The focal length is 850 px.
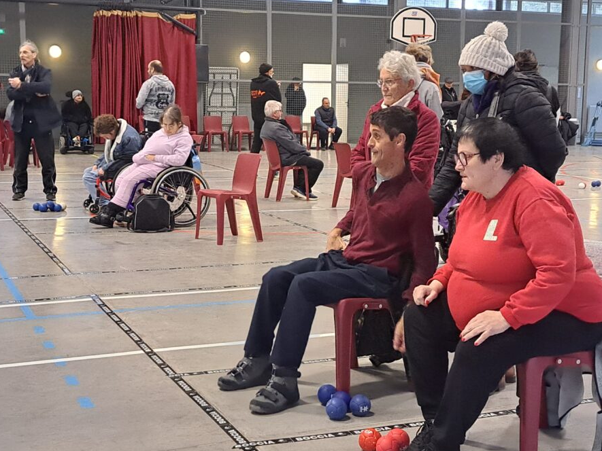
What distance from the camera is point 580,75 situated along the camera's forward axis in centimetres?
2390

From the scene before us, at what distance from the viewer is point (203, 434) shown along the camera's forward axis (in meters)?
3.04

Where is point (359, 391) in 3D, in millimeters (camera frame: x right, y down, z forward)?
(242, 689, 3512)

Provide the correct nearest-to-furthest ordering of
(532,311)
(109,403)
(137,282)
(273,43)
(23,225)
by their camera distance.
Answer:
(532,311)
(109,403)
(137,282)
(23,225)
(273,43)

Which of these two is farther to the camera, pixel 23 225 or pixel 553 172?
pixel 23 225

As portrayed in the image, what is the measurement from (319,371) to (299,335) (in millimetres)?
570

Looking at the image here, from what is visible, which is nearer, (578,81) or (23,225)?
(23,225)

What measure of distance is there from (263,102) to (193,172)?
6465 millimetres

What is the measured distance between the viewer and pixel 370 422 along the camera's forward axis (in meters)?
3.16

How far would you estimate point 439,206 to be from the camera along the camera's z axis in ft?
11.6

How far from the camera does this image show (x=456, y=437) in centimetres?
257

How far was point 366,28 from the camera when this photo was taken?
2183cm

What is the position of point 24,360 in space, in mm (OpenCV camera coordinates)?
(-1275, 624, 3953)

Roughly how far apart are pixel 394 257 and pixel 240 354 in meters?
1.05

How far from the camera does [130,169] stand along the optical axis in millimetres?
7862

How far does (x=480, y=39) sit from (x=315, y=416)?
172 centimetres

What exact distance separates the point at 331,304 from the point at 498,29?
4.88ft

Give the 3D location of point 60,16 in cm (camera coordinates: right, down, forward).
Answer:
(-549, -477, 1963)

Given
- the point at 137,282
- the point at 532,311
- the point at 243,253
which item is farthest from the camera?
the point at 243,253

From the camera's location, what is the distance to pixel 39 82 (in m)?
9.07

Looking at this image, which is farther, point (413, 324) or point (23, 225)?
point (23, 225)

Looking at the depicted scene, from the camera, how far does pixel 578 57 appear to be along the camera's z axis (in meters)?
23.4

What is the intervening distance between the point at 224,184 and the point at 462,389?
933cm
